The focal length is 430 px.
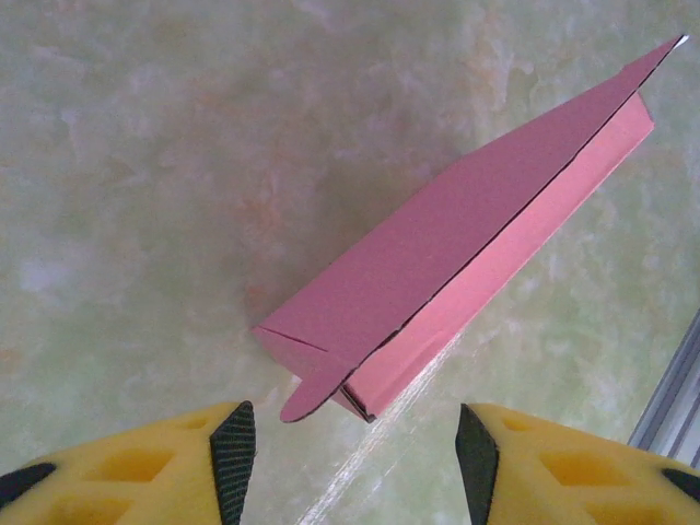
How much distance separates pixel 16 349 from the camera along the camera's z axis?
0.694ft

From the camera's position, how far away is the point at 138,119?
241mm

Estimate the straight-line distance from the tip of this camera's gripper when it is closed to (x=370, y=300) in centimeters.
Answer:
6.8

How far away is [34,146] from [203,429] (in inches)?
8.67

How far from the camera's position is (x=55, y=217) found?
222 millimetres

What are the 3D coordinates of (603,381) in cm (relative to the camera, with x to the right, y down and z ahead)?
(21.2, 10.0, 35.7)

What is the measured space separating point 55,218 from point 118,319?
0.203ft

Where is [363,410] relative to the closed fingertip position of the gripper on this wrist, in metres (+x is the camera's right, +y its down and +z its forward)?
(0.003, 0.019, 0.045)

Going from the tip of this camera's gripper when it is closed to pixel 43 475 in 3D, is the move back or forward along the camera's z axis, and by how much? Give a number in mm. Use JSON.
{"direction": "back", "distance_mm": 34}

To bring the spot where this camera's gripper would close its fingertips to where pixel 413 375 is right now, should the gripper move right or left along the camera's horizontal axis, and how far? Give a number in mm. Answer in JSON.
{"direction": "right", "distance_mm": 21}

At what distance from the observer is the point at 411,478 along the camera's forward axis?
0.285m

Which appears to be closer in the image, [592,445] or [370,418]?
[592,445]

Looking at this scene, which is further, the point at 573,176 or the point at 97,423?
the point at 97,423

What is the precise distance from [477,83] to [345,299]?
0.784 ft

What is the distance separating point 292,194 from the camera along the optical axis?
27.1 centimetres

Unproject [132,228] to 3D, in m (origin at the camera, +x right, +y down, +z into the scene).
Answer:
(-0.120, -0.019, 0.235)

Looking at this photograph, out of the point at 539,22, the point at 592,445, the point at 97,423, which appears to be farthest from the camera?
the point at 539,22

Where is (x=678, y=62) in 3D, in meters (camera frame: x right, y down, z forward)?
(0.335, -0.203, 0.434)

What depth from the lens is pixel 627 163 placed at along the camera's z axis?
1.286ft

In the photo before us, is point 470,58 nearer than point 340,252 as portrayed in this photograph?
No

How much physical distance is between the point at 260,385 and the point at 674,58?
0.506m

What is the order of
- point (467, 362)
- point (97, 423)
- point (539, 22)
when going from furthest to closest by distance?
point (539, 22)
point (467, 362)
point (97, 423)

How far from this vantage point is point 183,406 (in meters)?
0.237

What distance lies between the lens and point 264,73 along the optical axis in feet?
0.888

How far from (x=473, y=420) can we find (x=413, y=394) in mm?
217

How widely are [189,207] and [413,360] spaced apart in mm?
166

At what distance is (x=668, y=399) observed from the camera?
387 mm
